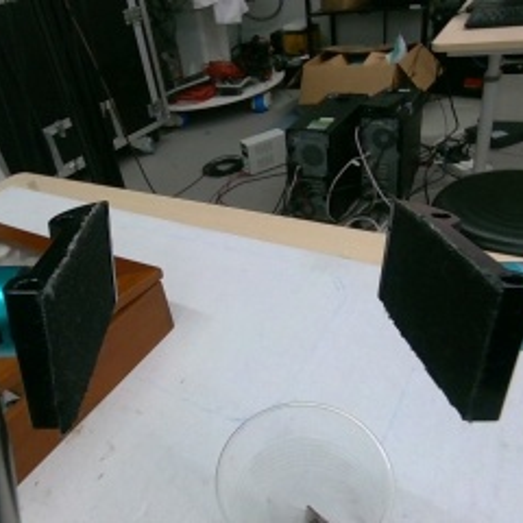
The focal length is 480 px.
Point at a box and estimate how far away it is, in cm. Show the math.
Position in the image: (351, 70)
Opposite edges: (303, 77), (437, 61)
Apparent size = √((437 - 303)² + (77 - 61)²) = 135 px
Real size ≈ 69.2 cm
Depth = focal length · real size / apparent size = 480 · 69.2 / 135 = 246.0 cm
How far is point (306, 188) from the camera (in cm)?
173.6
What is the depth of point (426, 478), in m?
0.271
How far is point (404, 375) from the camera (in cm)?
33.2
